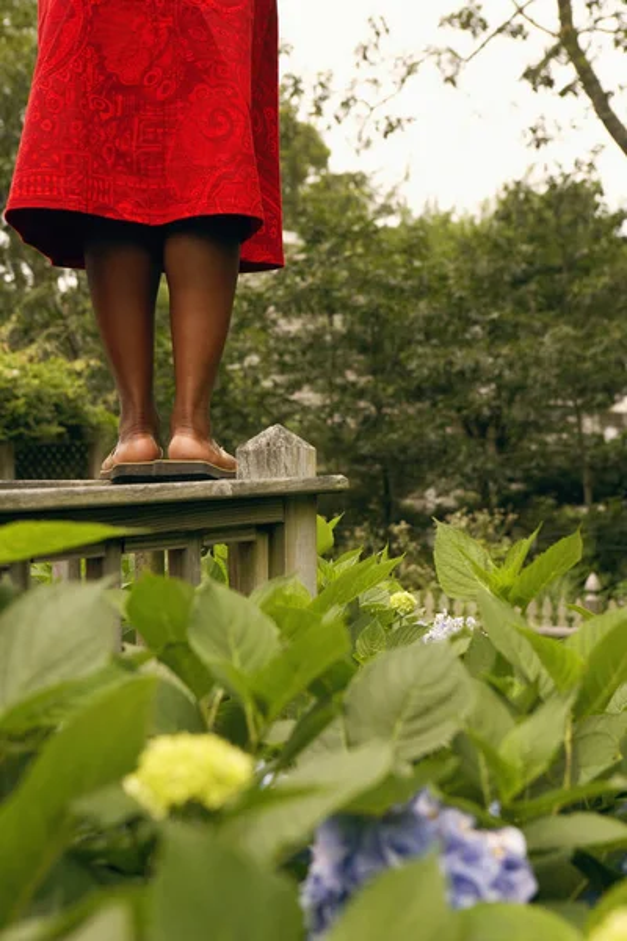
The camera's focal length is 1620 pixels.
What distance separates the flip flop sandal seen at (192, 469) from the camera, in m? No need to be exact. 2.0
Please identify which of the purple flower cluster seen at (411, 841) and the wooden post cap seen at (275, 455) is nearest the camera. purple flower cluster
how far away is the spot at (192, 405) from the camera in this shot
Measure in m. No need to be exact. 2.1
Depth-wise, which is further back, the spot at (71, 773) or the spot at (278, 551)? spot at (278, 551)
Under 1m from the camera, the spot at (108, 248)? No.
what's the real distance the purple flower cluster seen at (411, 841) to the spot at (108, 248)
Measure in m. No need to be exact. 1.1
